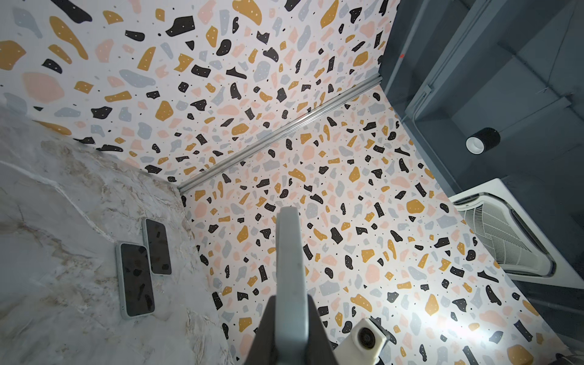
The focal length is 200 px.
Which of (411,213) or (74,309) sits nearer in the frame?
(74,309)

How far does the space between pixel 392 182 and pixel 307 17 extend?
60.8cm

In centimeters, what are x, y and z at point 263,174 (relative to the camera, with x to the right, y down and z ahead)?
(-10.6, -7.2, 86.4)

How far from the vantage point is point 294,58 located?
60.7 centimetres

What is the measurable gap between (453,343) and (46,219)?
1083mm

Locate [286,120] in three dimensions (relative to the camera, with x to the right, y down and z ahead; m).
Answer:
(-0.008, -0.276, 0.839)

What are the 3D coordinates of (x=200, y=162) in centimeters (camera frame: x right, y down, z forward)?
(-34.2, -11.1, 80.1)

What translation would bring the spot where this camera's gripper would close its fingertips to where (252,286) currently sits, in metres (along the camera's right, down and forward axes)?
(-0.132, 0.277, 0.673)

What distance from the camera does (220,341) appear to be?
62.8 cm

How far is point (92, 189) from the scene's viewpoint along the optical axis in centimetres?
45.2

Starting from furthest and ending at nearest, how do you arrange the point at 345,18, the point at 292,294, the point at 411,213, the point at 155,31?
the point at 411,213, the point at 345,18, the point at 155,31, the point at 292,294

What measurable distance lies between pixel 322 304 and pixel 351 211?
0.338 meters

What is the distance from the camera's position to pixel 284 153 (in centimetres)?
87.3

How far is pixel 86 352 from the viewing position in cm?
31.4

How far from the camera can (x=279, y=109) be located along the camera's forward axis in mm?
762

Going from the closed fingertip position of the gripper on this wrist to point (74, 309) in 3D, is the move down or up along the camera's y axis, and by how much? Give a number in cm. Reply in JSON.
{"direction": "down", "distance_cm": 12.2}

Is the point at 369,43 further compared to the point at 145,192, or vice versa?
the point at 369,43

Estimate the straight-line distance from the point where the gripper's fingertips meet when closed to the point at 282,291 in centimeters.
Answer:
2.3

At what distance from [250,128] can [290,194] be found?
28.7 centimetres

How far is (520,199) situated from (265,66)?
2.458 meters

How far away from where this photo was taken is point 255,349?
63 mm

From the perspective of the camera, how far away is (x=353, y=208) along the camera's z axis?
812 mm

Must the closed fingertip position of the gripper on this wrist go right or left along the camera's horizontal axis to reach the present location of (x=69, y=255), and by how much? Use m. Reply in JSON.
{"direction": "left", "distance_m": 0.376}

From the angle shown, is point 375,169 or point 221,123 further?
point 375,169

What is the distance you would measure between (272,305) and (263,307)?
0.752 meters

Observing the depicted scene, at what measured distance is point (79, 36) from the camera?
13.93 inches

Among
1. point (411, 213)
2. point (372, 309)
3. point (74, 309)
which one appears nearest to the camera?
point (74, 309)
